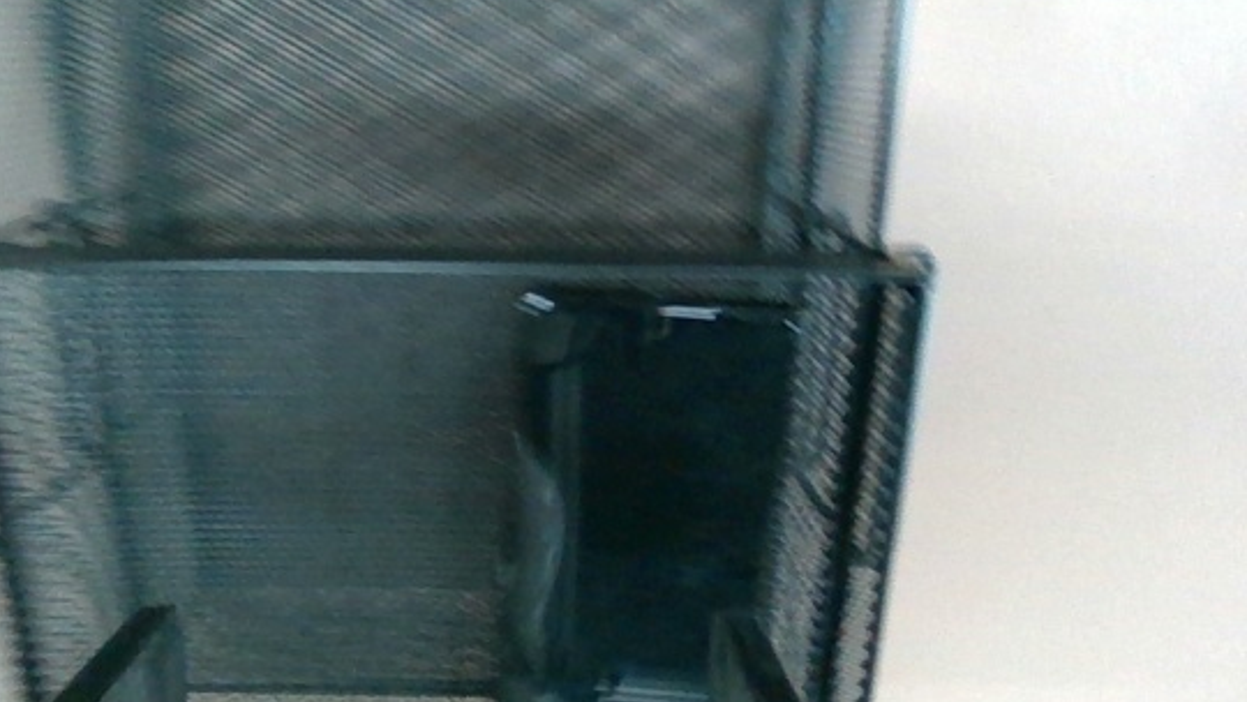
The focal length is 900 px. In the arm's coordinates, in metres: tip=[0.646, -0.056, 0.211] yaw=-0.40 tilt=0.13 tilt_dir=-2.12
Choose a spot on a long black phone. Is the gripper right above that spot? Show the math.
Long black phone: pixel (670, 465)
Going straight down, the gripper lands at: (492, 324)
Gap right in the image ≈ 0.051 m
Gap up in the image ≈ -0.001 m
Image right, in the arm's axes = (cos(yaw), sin(yaw)) = (cos(-0.40), sin(-0.40)) = (0.921, -0.389)
Image up, in the arm's axes = (-sin(yaw), cos(yaw)) = (0.389, 0.921)
Move = gap right · image right + gap up · image up = 0.051 · (0.921, -0.389) + (-0.001) · (0.389, 0.921) = (0.047, -0.021) m
Target = tip + move = (0.646, -0.056) + (0.047, -0.021) = (0.693, -0.077) m
Distance to move = √(0.047² + (-0.021)²) = 0.051 m
Lined up (within 0.02 m)? 0.051 ≥ 0.02, so no
